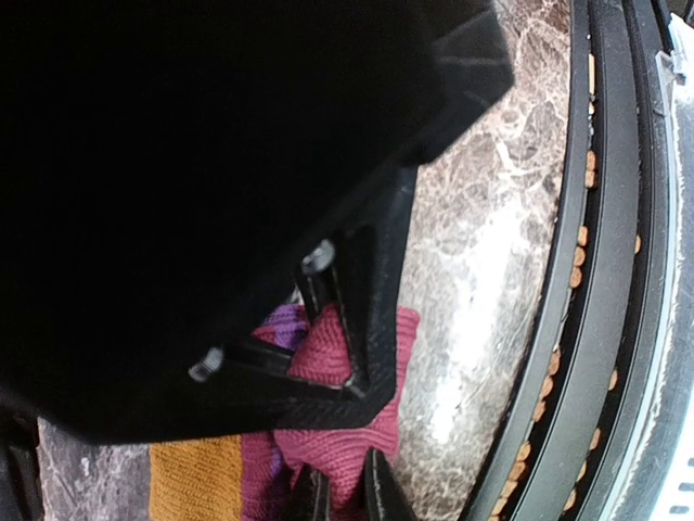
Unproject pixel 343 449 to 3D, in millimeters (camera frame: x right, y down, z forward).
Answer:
(1, 44, 79)

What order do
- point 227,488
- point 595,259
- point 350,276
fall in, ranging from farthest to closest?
point 595,259 > point 227,488 > point 350,276

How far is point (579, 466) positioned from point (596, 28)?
0.216 meters

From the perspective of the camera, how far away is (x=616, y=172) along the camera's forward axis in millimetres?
126

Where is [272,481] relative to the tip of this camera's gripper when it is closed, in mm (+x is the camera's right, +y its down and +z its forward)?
(-21, 10, 1)

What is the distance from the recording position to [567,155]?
0.128m

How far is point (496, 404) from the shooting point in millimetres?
111

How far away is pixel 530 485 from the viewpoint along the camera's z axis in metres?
0.103

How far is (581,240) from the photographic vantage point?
0.414 feet

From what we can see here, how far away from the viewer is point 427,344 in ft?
0.382

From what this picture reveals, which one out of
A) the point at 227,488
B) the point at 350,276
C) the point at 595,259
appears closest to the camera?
the point at 350,276

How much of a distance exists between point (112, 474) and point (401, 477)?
0.110m

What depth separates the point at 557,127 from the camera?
0.131 m

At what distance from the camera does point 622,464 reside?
9.9 centimetres

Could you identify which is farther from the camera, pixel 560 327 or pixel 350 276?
pixel 560 327

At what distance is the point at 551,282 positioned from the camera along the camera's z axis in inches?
4.66

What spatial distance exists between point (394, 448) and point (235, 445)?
0.046 m

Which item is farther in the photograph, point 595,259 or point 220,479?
point 595,259

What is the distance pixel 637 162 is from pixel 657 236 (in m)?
0.035

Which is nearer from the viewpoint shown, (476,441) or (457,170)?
(476,441)

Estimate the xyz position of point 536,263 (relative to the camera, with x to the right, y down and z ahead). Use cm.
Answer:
(7.1, 0.0, 12.0)

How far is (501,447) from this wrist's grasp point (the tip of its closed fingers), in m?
0.057

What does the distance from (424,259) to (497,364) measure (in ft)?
0.142

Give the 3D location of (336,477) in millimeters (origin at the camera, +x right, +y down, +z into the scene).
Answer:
(0, 49, 76)

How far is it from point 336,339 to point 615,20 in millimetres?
241

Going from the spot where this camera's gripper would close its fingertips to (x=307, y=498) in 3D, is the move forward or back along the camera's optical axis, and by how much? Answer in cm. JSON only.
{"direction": "back", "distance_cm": 2.8}

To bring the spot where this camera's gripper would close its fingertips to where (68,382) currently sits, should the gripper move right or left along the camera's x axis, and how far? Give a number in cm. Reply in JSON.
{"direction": "left", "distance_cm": 3.0}
